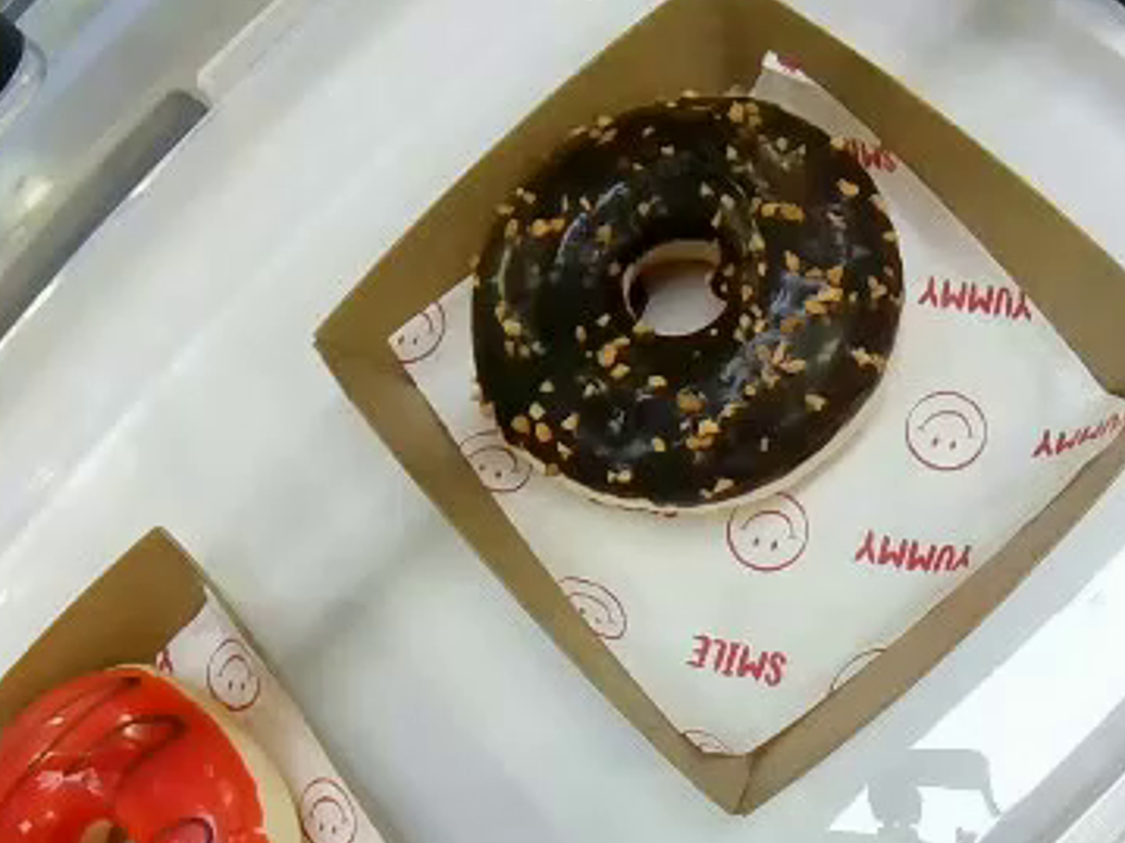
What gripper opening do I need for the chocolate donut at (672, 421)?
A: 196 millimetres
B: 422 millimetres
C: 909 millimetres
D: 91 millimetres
D
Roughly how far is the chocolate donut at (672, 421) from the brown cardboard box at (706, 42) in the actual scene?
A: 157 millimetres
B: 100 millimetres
B
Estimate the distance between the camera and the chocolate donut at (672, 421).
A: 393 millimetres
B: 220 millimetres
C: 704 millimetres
B
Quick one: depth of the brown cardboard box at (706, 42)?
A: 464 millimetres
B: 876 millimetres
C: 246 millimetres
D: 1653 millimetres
C
